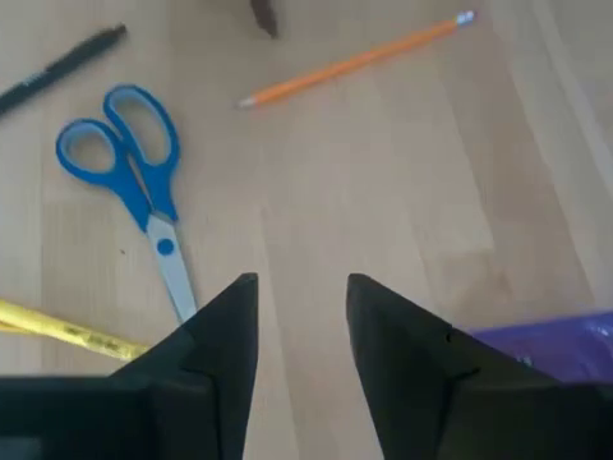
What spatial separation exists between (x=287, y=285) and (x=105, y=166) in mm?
143

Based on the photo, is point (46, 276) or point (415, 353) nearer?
point (415, 353)

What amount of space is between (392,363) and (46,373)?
22.6 centimetres

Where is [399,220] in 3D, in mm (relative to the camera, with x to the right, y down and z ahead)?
(58, -6, 269)

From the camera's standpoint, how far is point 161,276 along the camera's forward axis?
247 millimetres

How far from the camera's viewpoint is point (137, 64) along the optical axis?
0.287 meters

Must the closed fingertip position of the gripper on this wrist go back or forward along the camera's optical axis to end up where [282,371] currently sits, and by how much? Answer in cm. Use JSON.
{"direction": "forward", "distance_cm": 12.8}

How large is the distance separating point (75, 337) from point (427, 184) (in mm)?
234

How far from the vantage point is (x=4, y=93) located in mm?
267

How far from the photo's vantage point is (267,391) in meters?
0.233

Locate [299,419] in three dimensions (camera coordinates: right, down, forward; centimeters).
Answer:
(-0.4, 10.5, 23.1)

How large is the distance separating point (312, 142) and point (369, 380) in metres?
0.209

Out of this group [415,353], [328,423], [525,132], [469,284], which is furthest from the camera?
[525,132]

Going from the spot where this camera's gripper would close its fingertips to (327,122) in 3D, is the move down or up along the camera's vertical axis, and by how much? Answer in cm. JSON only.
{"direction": "up", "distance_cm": 9.2}

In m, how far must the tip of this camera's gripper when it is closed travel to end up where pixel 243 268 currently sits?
0.148

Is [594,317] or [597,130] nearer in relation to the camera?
[594,317]

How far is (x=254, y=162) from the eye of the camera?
0.273 meters

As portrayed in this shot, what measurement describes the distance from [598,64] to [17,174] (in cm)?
41.2

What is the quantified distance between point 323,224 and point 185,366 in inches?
8.20

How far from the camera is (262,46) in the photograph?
0.980 ft

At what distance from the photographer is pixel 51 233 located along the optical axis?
0.814 ft

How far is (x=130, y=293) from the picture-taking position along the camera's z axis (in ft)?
0.794

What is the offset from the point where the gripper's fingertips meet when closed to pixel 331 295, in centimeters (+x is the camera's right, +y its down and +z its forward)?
(1.4, 2.1, 14.2)

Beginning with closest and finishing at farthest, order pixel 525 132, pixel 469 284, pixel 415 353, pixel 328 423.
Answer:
pixel 415 353 → pixel 328 423 → pixel 469 284 → pixel 525 132

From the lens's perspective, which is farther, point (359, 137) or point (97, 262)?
point (359, 137)

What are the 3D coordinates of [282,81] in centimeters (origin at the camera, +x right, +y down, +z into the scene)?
(-1.7, -10.5, 29.1)

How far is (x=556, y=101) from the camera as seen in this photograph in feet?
0.995
